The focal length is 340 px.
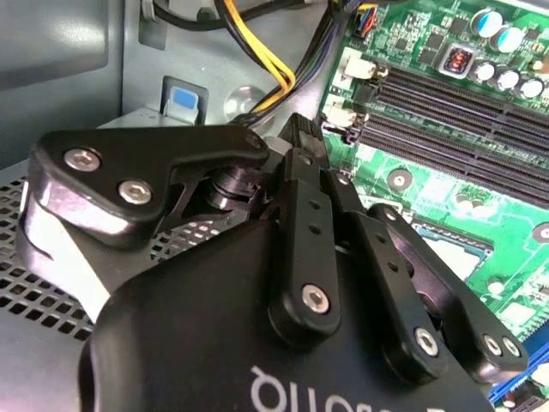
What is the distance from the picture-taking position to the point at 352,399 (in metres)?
0.060

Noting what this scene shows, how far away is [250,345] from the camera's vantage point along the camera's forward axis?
0.061 meters

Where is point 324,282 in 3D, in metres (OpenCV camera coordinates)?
(0.011, 0.017, 0.074)

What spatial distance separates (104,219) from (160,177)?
0.018 meters

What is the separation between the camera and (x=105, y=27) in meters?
0.160

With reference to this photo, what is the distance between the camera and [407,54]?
0.140 meters

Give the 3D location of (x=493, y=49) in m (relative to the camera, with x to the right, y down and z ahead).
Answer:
(0.084, -0.059, 0.128)

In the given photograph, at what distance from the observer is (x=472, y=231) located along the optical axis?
172 mm

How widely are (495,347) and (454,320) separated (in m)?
0.012

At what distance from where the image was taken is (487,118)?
0.461 ft

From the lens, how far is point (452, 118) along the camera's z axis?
14.4cm

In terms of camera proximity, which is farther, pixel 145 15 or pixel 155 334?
pixel 145 15

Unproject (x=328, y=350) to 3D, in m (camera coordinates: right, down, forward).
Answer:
(0.011, 0.029, 0.067)

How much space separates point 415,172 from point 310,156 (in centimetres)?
6.1

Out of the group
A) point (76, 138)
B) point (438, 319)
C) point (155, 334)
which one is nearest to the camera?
point (155, 334)

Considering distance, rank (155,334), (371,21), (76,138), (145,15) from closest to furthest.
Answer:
(155,334) → (76,138) → (371,21) → (145,15)

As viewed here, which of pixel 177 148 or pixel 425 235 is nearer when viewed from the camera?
pixel 177 148

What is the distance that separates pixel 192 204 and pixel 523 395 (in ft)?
0.793

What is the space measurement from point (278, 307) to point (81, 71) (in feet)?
0.498

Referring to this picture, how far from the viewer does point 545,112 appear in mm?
138

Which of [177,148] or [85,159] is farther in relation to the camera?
[177,148]

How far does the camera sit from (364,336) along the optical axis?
0.246ft

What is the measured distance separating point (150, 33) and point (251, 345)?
16.7 centimetres
